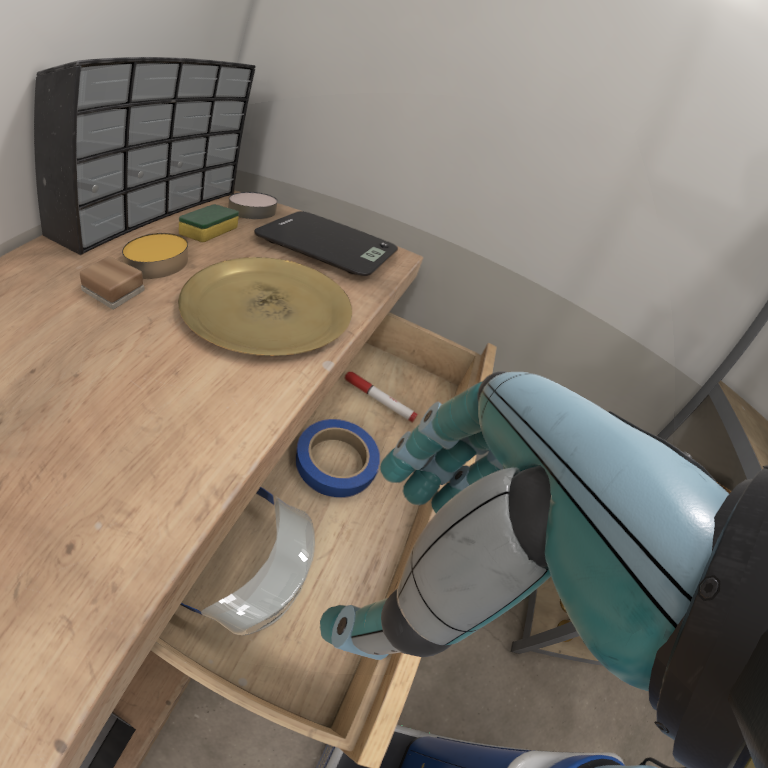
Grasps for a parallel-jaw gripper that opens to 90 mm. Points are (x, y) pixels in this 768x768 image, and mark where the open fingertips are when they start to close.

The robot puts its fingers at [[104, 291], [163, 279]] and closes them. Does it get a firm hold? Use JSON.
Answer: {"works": false, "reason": "finger_hits_object"}

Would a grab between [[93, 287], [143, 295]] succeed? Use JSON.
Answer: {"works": false, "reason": "finger_hits_object"}

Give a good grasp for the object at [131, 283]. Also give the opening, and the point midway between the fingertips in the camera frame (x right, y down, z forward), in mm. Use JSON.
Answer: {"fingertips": [[88, 299], [147, 284]], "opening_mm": 82, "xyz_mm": [-334, -116, 372]}

